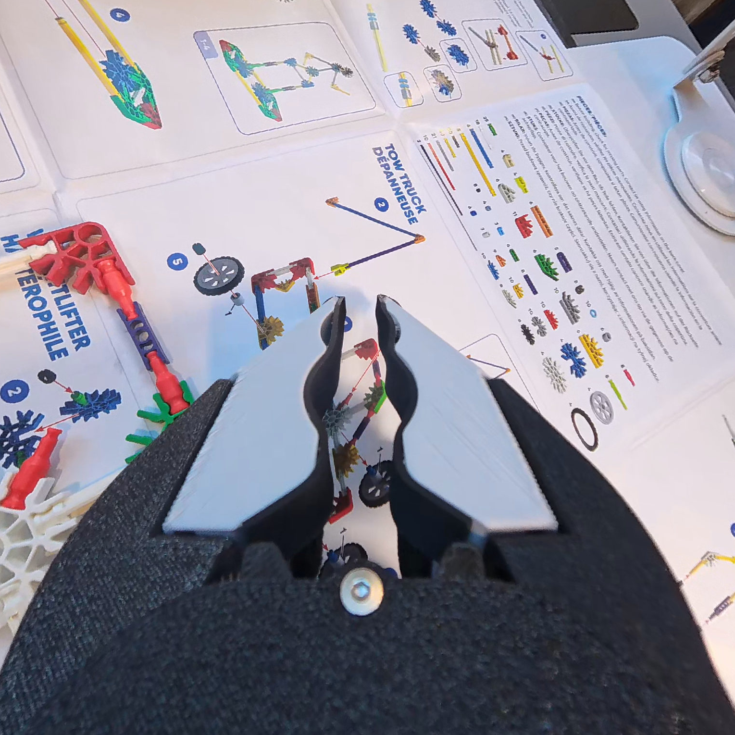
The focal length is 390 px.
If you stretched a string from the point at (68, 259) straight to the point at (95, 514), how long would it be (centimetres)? ~9.5cm
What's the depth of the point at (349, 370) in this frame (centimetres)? ~14.9cm
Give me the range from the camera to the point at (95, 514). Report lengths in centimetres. ~6.6cm
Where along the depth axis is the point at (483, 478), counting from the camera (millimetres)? ~73mm
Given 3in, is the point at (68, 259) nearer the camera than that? nope
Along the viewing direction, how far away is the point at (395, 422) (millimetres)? ~151mm
